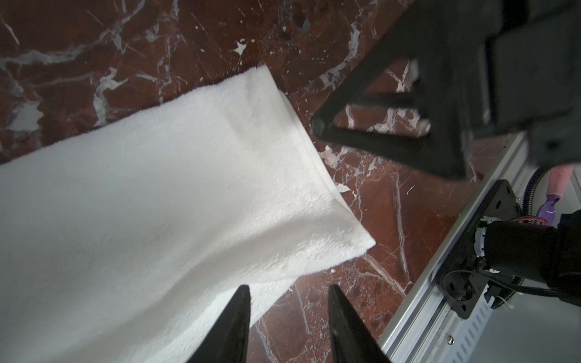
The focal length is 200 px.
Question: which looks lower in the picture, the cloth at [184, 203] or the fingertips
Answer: the fingertips

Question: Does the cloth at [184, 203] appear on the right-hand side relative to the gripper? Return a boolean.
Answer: false

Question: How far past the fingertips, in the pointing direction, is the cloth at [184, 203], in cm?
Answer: roughly 7.7 cm

